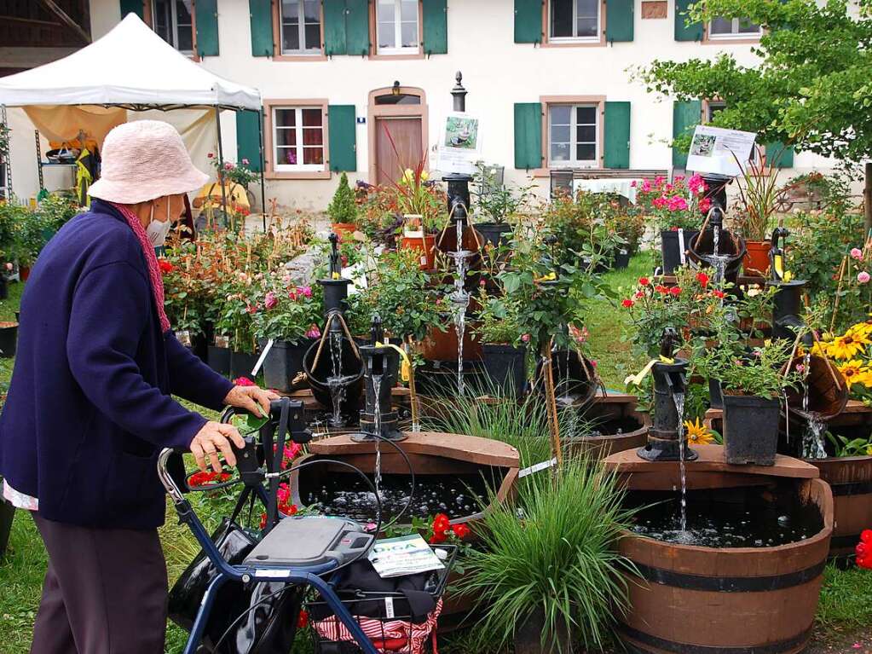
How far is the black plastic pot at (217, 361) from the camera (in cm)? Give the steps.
Endpoints: (226, 347), (226, 377)
Physical size: about 21.1 cm
Size in pixels = 377 - 347 = 30 px
Focal length: about 990 px
Depth = focal length * physical size / size in pixels = 990 * 21.1 / 30 = 696.3 cm
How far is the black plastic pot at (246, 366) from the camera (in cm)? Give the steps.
Endpoints: (230, 358), (257, 358)
Physical size: about 18.6 cm
Size in pixels = 257 - 230 = 27 px
Depth = focal length * physical size / size in pixels = 990 * 18.6 / 27 = 682.0 cm
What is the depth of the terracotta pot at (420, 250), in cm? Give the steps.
Endpoints: (427, 234), (427, 270)
Physical size: about 23.5 cm
Size in pixels = 270 - 234 = 36 px
Depth = focal length * physical size / size in pixels = 990 * 23.5 / 36 = 646.2 cm
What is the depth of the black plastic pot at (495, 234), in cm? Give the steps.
Endpoints: (475, 228), (512, 229)
Physical size: about 27.5 cm
Size in pixels = sqrt((512 - 475)^2 + (229 - 228)^2) = 37 px
Depth = focal length * physical size / size in pixels = 990 * 27.5 / 37 = 735.8 cm
